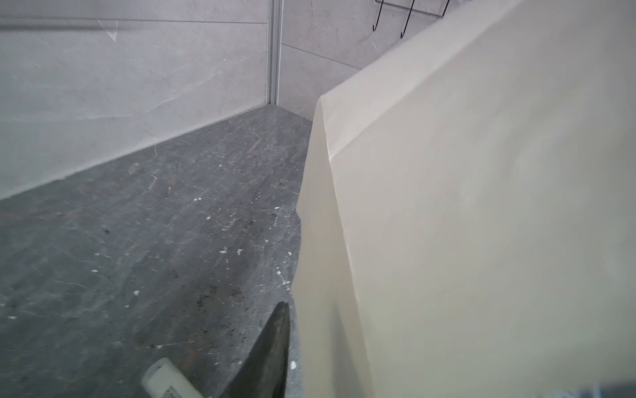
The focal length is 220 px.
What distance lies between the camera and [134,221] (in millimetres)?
365

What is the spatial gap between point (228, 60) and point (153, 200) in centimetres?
43.5

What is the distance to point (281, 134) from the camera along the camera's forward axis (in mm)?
662

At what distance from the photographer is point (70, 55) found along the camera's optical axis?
37.5 cm

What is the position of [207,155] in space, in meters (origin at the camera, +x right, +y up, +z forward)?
(-0.261, 0.072, 0.526)

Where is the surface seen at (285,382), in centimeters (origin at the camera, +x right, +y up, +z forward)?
(-0.9, -5.3, 6.5)

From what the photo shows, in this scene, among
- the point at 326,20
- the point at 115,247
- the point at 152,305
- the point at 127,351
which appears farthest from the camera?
the point at 326,20

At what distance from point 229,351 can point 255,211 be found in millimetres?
215

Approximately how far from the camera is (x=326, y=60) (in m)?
0.707

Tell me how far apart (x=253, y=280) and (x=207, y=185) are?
22.5cm

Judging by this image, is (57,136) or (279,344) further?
(57,136)

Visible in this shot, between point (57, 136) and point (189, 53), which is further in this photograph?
point (189, 53)

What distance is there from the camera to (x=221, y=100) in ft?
2.201

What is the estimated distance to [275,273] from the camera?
1.116 feet

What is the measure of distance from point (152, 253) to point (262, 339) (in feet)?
1.151

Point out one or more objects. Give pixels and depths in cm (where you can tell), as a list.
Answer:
- paper (482, 224)
- small white tube (168, 382): 21.4 cm

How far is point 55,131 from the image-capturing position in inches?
15.51

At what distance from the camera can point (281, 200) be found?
45.9cm
